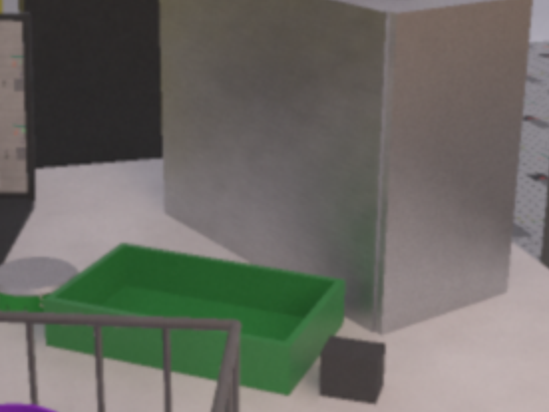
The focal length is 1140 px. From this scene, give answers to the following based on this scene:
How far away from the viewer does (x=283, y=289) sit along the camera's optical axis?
1075 millimetres

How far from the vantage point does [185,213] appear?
4.262ft

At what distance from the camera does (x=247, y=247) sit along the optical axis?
3.952ft

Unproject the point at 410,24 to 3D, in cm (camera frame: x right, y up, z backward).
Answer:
(11.5, 15.3, -95.9)

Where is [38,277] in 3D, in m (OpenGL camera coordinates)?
(-0.224, -0.068, -1.079)

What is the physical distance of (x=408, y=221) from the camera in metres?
1.028

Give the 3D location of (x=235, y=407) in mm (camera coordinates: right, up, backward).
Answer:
(-27, -141, -802)

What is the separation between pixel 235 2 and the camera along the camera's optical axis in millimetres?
1132

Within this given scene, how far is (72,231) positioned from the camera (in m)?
1.283

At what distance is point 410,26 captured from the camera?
3.149 feet

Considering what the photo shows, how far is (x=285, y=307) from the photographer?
1.081 meters

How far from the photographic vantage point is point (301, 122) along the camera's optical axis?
108.1cm
